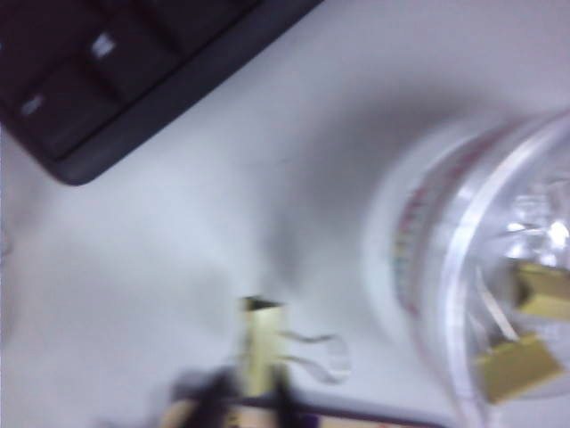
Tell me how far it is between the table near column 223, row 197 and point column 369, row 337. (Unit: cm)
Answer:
~7.3 cm
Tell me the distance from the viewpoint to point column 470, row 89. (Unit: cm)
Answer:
~13.9 cm
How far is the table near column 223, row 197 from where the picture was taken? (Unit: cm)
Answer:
~14.4 cm
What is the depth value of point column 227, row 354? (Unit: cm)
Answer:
~14.8 cm
